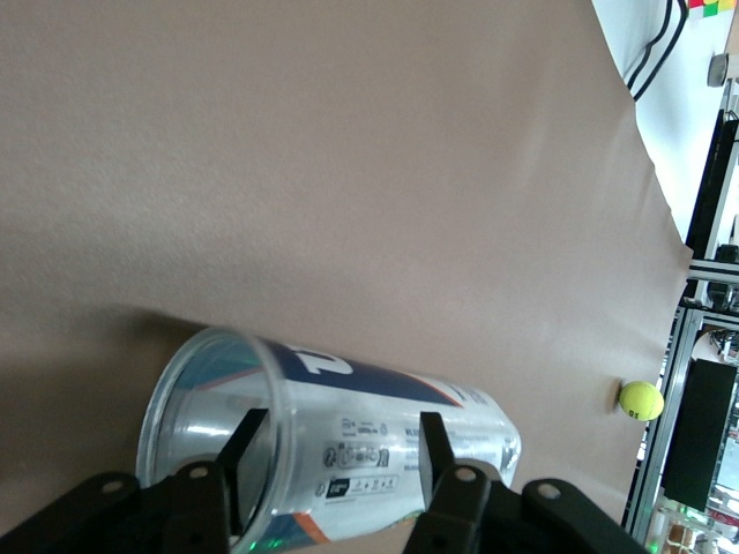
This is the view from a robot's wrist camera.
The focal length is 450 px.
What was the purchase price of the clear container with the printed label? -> The price of the container cannot be determined from the photo.
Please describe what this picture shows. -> A black gripper is positioned at a clear plastic container with a blue, white and orange label on a brown surface, with a yellow-green ball farther away and metal-framed equipment in the background.
Say the depth of the can seen at x=381, y=439. Measure in cm. Leave out the unit. -> 16.1
From the camera, how far is the spot at pixel x=564, y=307 (cm)? Leave out the unit. -> 49.4
the depth at the spot at pixel x=631, y=372 (cm)? Leave out the unit. -> 82.9
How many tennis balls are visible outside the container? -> There is one tennis ball visible outside the container.
